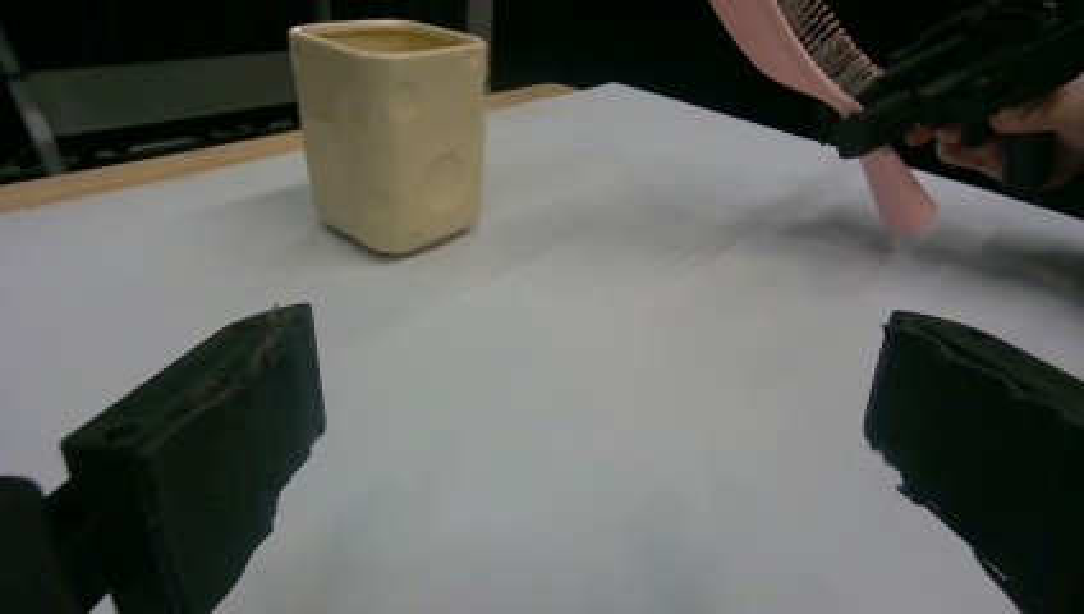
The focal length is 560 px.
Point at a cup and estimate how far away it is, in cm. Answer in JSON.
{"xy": [389, 75], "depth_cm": 25.6}
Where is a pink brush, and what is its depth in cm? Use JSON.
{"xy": [788, 31], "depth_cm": 29.1}
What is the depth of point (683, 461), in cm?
21.7
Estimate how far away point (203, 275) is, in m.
0.287
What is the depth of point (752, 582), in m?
0.179
